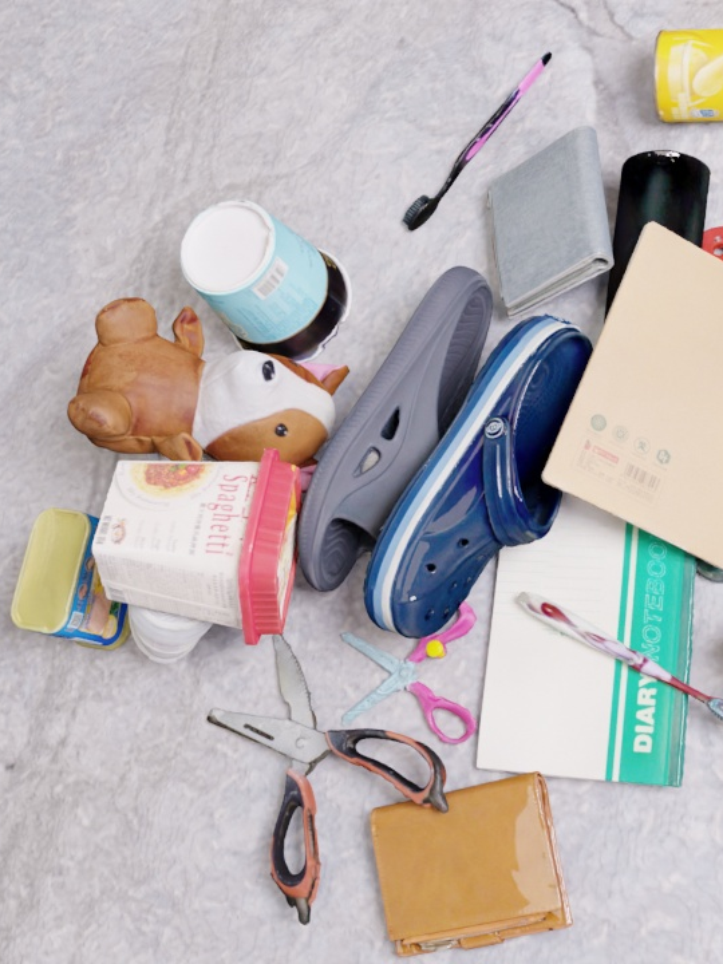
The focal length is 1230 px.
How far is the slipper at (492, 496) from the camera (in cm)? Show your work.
Edges: (586, 336), (395, 633)
Physical span across the view: about 24.9 cm
Span in the image = sqrt((586 - 395)^2 + (633 - 336)^2) = 353 px
Depth = focal length * physical span / span in the image = 1230 * 24.9 / 353 = 86.8 cm
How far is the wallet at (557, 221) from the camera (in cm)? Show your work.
Edges: (591, 128), (507, 316)
Physical span across the view: about 15.9 cm
Span in the image = sqrt((591 - 507)^2 + (316 - 128)^2) = 206 px
Depth = focal length * physical span / span in the image = 1230 * 15.9 / 206 = 94.9 cm
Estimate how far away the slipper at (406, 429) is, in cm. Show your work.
Edges: (486, 279), (301, 570)
Physical span across the view: about 25.6 cm
Span in the image = sqrt((486 - 301)^2 + (570 - 279)^2) = 345 px
Depth = focal length * physical span / span in the image = 1230 * 25.6 / 345 = 91.3 cm
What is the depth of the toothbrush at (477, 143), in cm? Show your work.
Edges: (552, 56), (406, 228)
Physical span across the view: about 18.7 cm
Span in the image = sqrt((552 - 406)^2 + (228 - 56)^2) = 226 px
Depth = focal length * physical span / span in the image = 1230 * 18.7 / 226 = 101.8 cm
